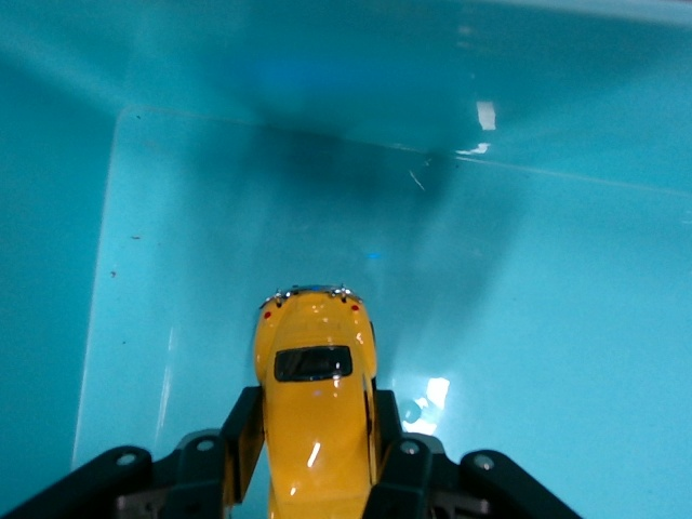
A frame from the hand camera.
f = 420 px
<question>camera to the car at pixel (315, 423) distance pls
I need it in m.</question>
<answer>0.128m</answer>
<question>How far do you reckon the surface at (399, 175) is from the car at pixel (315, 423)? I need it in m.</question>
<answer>0.101m</answer>
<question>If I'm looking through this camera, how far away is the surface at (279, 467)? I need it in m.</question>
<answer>0.129m</answer>
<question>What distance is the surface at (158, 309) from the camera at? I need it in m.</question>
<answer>0.187m</answer>
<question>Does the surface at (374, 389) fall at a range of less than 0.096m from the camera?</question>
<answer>No</answer>
